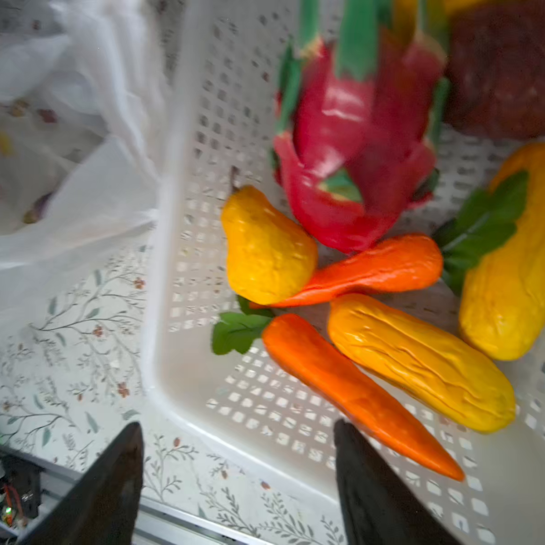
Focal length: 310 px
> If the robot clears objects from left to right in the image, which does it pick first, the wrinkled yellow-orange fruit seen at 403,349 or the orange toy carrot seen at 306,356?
the orange toy carrot
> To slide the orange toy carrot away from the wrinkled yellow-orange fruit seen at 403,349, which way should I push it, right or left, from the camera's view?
left
